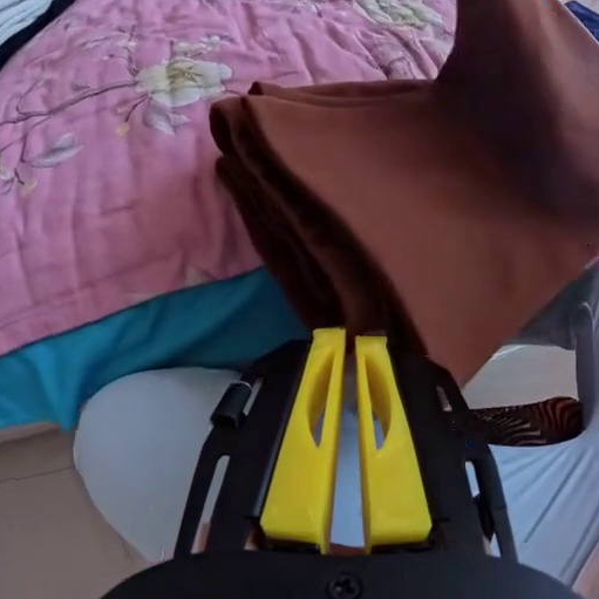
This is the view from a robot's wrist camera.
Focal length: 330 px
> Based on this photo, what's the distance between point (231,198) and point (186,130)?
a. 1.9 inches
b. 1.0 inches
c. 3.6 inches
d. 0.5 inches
c
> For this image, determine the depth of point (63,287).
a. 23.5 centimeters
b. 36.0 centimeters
a
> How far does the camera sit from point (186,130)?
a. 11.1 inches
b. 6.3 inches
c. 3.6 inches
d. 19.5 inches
a
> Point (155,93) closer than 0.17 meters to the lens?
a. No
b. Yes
a
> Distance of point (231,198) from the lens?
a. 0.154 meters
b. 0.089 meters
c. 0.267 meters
c
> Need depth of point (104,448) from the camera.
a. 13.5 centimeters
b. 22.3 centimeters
b
